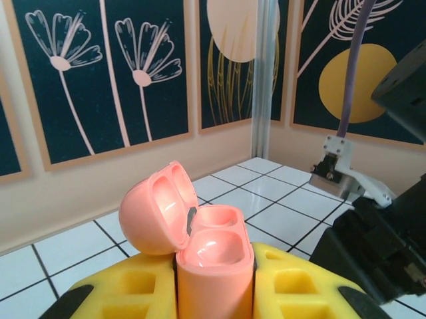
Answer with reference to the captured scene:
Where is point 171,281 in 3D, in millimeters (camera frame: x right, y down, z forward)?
(-10, 30, 64)

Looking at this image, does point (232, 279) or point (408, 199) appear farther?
point (408, 199)

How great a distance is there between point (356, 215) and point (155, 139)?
1.531 ft

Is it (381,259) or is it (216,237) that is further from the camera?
(381,259)

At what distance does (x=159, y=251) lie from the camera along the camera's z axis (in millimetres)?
68

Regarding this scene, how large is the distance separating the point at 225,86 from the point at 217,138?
0.142 meters

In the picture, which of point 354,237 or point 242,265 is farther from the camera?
point 354,237

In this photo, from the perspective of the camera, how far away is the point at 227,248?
8.0 cm

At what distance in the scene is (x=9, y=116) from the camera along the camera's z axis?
1.306 ft

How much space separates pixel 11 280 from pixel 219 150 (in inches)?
20.69

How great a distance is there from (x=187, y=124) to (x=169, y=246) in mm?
589

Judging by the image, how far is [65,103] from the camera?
44.7 cm

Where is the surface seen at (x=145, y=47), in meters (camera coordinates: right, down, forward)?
(-0.133, -0.225, 0.519)

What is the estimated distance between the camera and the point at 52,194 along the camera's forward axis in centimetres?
46.7

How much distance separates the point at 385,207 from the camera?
0.660ft

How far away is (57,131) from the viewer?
1.470 ft

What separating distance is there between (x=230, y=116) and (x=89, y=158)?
396mm

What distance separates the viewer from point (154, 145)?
1.947 feet

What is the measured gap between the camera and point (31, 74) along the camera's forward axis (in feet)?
1.322

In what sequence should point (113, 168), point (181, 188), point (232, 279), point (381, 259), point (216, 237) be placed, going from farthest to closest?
point (113, 168), point (381, 259), point (181, 188), point (216, 237), point (232, 279)

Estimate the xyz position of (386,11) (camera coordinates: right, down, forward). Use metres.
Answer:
(0.363, -0.311, 0.542)

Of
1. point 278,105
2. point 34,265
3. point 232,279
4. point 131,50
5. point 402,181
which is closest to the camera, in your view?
point 232,279

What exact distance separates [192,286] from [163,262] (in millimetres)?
12
